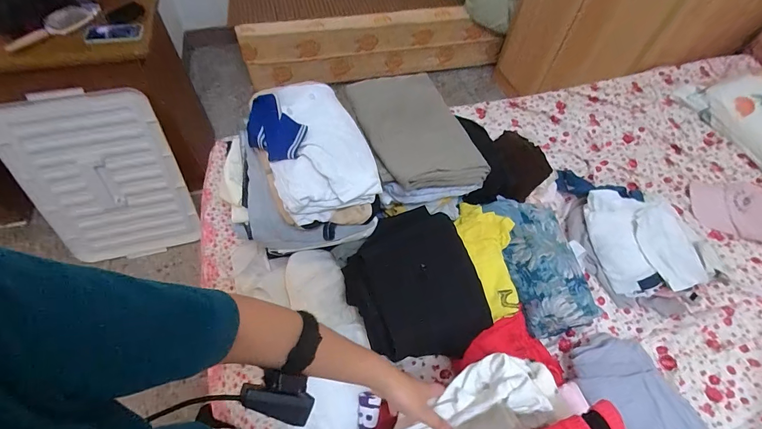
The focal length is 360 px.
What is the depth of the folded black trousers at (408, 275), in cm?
69.0
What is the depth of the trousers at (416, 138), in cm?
73.3
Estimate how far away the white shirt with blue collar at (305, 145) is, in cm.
63.5
